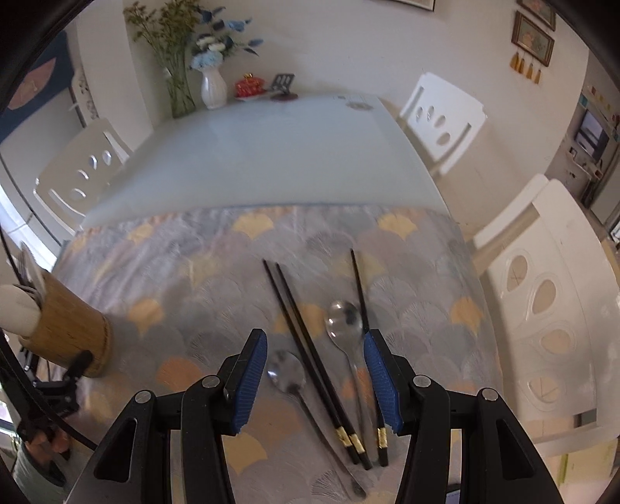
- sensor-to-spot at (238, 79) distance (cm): 59.1
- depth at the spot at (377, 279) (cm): 26.5
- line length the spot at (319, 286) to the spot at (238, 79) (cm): 81.0
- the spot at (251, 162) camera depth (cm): 40.5
